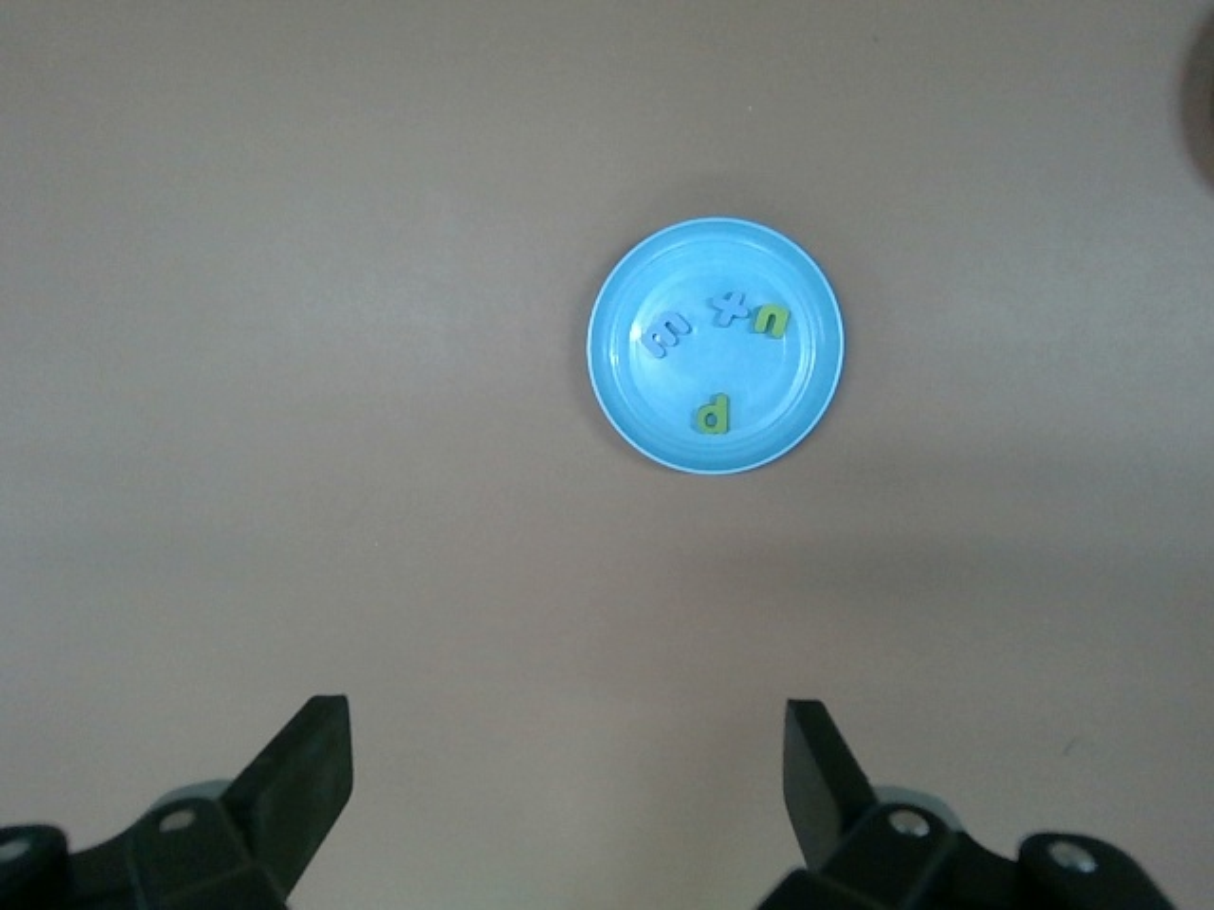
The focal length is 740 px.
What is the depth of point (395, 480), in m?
0.626
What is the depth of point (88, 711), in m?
0.670
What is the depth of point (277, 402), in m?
0.623
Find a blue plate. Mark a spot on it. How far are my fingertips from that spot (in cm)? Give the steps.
Where the fingertips would meet: at (566, 740), depth ≈ 16.4 cm
Blue plate: at (793, 410), depth ≈ 58.8 cm
Forward = object depth − fingertip depth = 58.8 − 16.4 = 42.4 cm
Right of the fingertips ≈ 15.5 cm
Down from the fingertips ≈ -10.4 cm
Distance = √(forward² + right² + down²) = √(42.4² + 15.5² + (-10.4)²) = 46.3 cm
